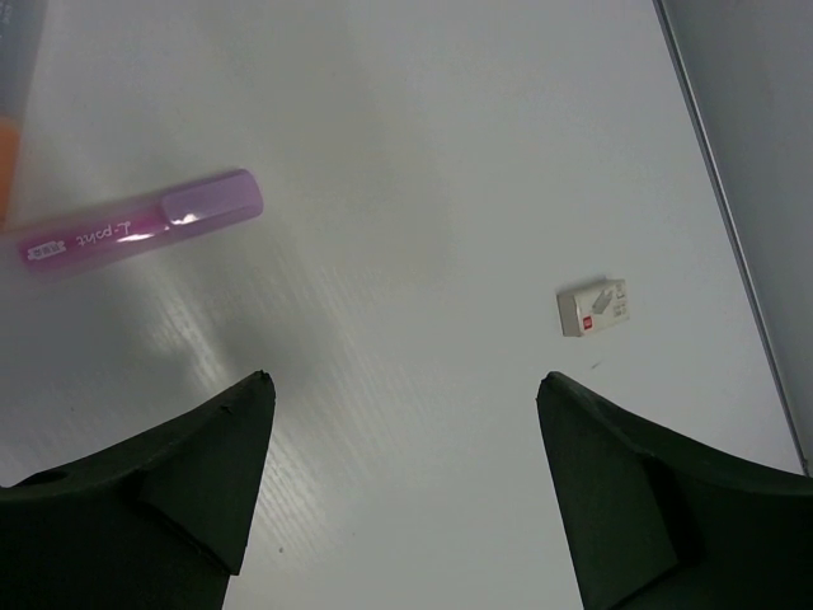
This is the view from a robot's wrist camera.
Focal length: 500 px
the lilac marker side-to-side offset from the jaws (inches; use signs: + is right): -4.4
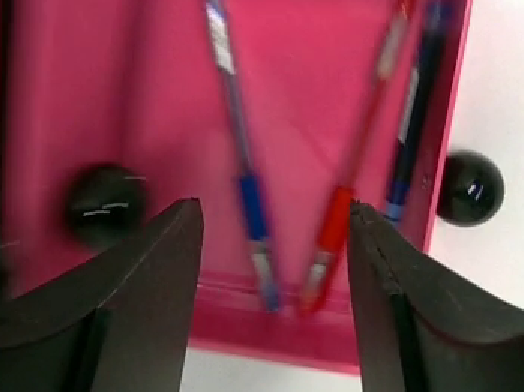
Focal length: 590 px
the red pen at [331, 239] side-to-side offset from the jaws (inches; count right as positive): 0.9
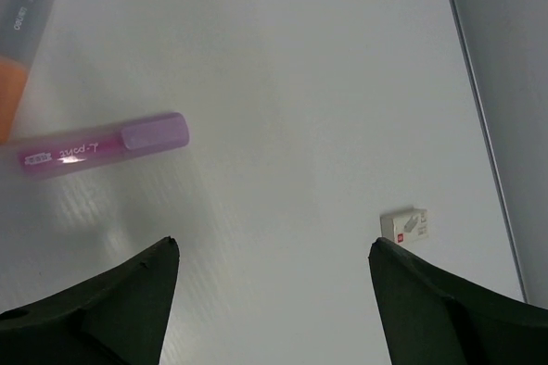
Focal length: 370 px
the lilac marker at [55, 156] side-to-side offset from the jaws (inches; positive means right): -4.9
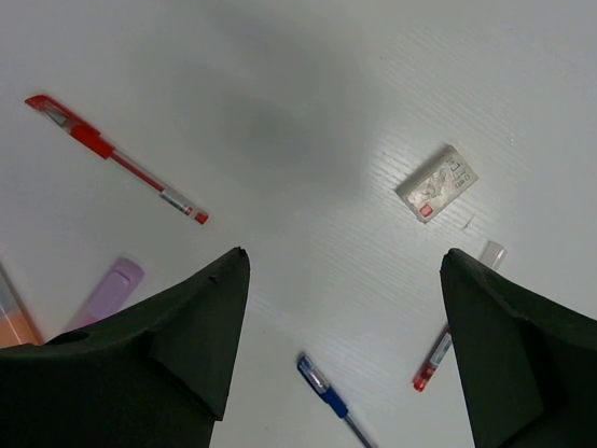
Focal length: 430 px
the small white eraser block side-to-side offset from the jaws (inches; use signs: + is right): 2.9
